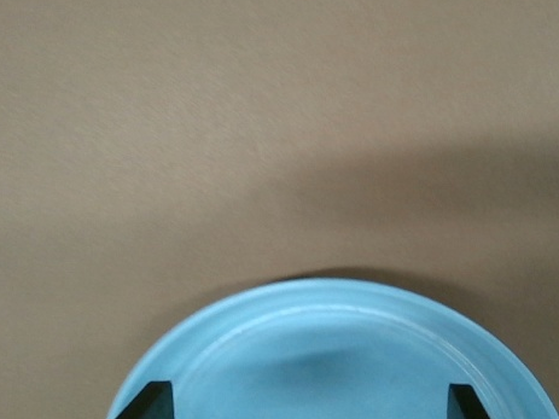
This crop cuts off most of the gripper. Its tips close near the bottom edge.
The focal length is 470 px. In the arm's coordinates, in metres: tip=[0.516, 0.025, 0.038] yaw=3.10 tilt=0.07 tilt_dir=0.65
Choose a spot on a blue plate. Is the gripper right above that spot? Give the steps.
Blue plate: pixel (318, 378)
Going straight down, the gripper lands at: (321, 363)
Offset right in the picture ≈ -0.002 m
Offset up in the picture ≈ -0.008 m
Picture right, in the arm's axes = (cos(yaw), sin(yaw)) = (cos(3.10), sin(3.10)) = (-0.999, 0.042)
Picture up, in the arm's axes = (-sin(yaw), cos(yaw)) = (-0.042, -0.999)
Move = offset right × picture right + offset up × picture up = -0.002 × (-0.999, 0.042) + (-0.008) × (-0.042, -0.999) = (0.002, 0.008) m
Goal = tip + move = (0.516, 0.025) + (0.002, 0.008) = (0.518, 0.033) m
Length of the move = √(0.002² + 0.008²) = 0.008 m
Lined up (within 0.02 m)? 0.008 < 0.02, so yes
